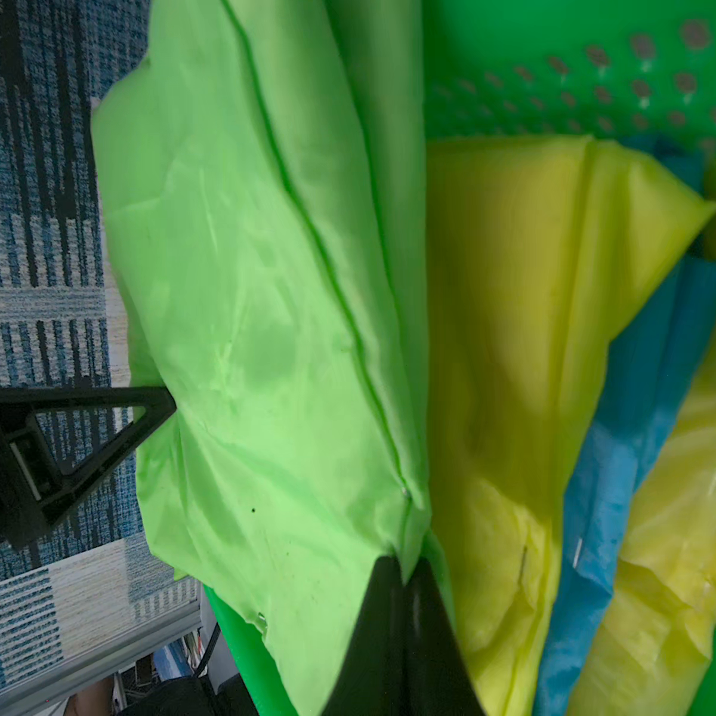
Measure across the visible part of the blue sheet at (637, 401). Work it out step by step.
Actual size ≈ 11.8 cm
Edges: (544, 646), (693, 255)
Apparent size = √((693 - 544)² + (646 - 255)²) = 418 px
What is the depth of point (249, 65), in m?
0.079
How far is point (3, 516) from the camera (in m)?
0.175
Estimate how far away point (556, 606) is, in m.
0.131
